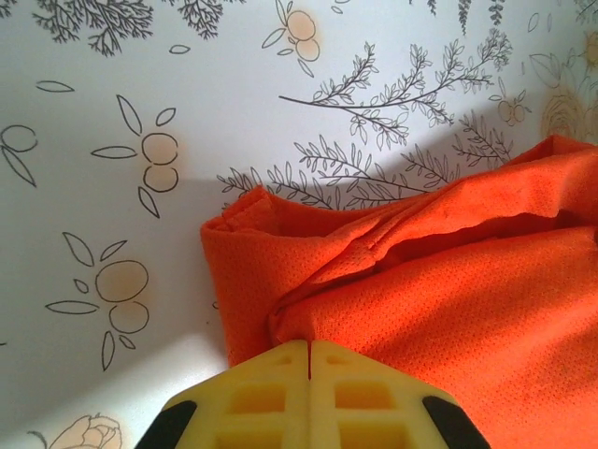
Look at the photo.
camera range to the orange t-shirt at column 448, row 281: 0.110 m.
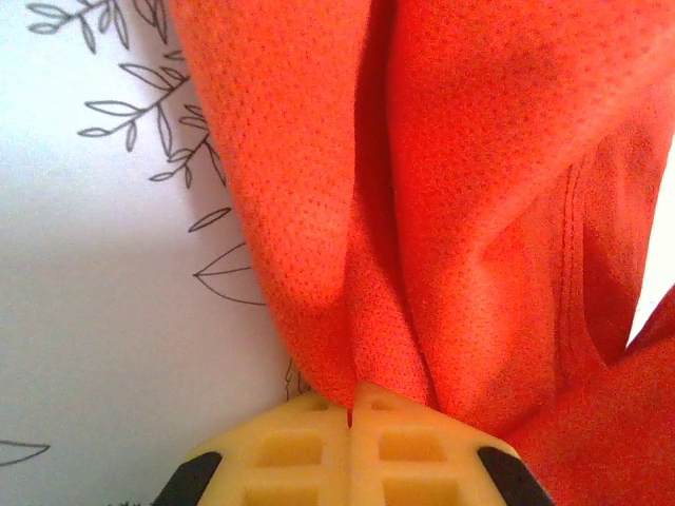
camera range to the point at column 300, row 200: 0.060 m.
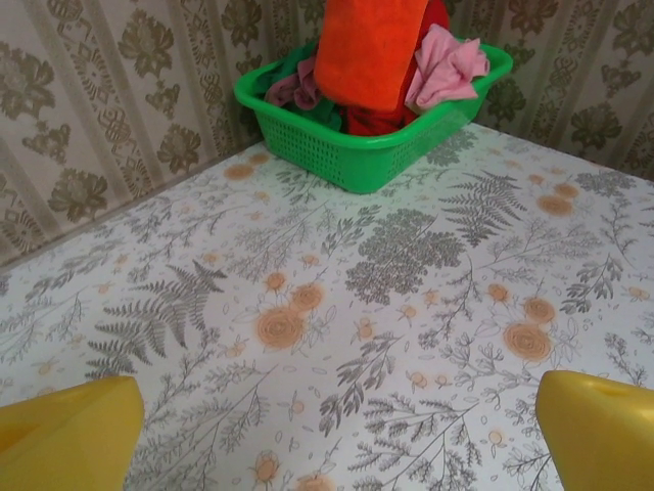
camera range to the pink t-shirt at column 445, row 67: 0.448 m.
